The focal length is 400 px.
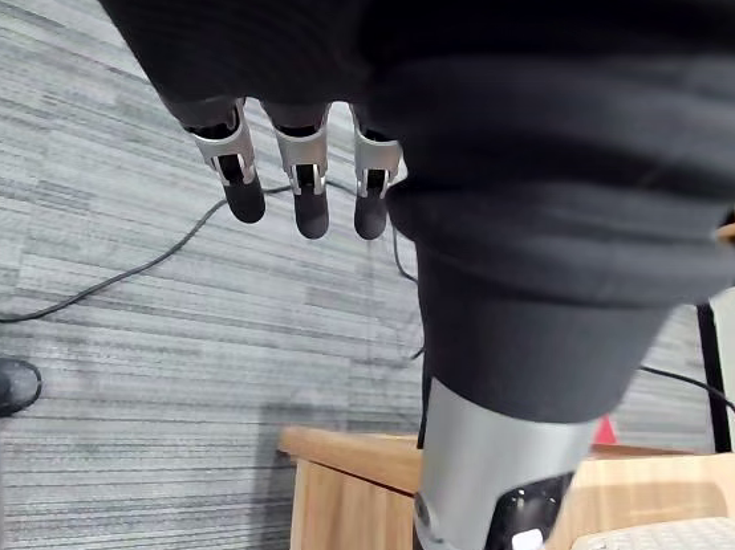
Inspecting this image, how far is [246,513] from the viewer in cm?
54.5

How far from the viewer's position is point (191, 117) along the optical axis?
0.363ft

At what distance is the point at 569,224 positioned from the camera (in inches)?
2.13

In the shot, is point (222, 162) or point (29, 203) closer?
point (222, 162)

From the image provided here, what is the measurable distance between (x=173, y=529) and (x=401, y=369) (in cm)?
39.3

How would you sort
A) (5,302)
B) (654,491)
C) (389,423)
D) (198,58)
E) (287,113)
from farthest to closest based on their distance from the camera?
(389,423), (5,302), (654,491), (287,113), (198,58)

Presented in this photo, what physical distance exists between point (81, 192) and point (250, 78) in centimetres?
59.8

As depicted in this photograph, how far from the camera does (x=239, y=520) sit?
540mm

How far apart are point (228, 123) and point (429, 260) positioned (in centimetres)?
9.1

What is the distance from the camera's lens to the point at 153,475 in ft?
1.687

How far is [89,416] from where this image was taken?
1.646ft

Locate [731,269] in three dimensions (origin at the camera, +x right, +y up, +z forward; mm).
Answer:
(58, 1, 62)

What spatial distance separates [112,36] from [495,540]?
0.783 m

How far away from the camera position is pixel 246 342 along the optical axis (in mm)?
598

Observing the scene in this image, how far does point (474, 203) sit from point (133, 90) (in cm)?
70.8

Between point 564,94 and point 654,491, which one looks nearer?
point 564,94

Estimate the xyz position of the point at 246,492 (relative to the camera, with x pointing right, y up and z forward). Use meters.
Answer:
(-0.166, -0.298, 0.550)

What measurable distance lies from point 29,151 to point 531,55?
68.2cm

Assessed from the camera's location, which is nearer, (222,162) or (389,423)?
(222,162)

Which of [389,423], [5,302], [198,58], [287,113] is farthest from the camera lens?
[389,423]

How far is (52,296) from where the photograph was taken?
51.5 cm

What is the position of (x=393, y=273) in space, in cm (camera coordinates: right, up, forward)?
(4.8, 0.2, 73.8)

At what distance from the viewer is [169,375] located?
546 mm
